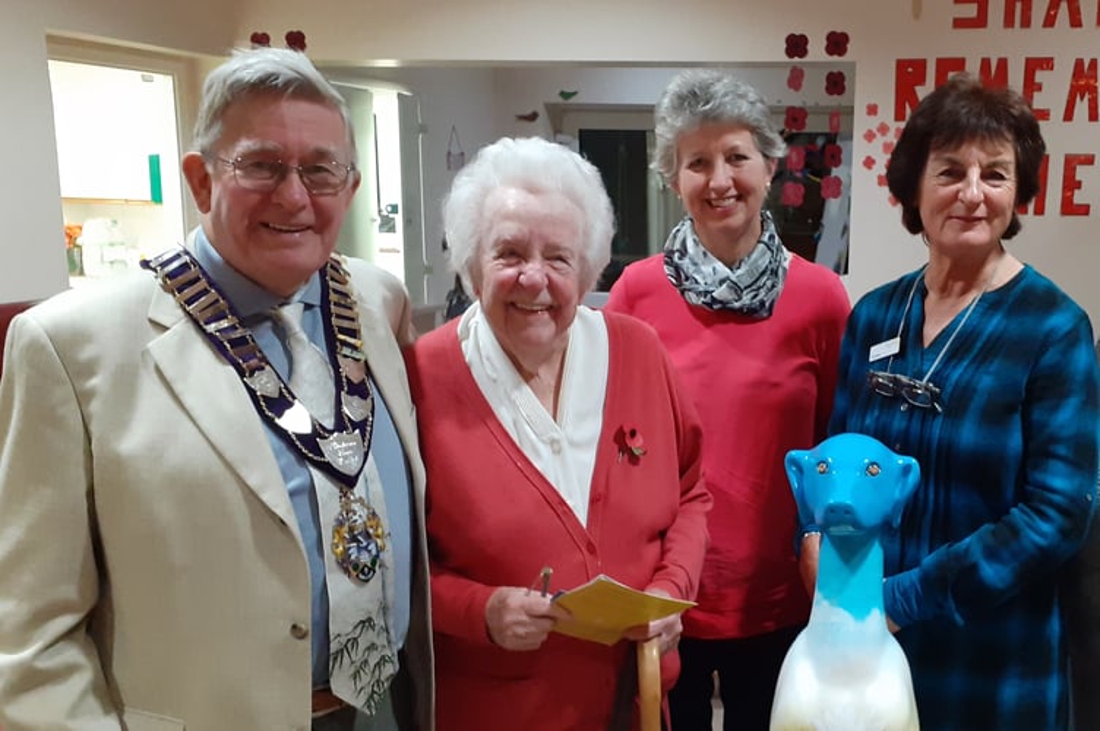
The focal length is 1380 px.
what is distance of the necklace at column 283, row 401 to the camera
about 5.0 ft
Tell which is farther away: the woman with grey hair at column 547, row 451 or the eyeglasses at column 280, row 170.
the woman with grey hair
How far from the patterned grey scarf at column 724, row 279 is the eyeglasses at column 280, row 170?
about 2.6 ft
Identify whichever of the yellow paper and the patterned grey scarf lies farther from the camera.
the patterned grey scarf
how wide the patterned grey scarf is?
about 0.6 ft
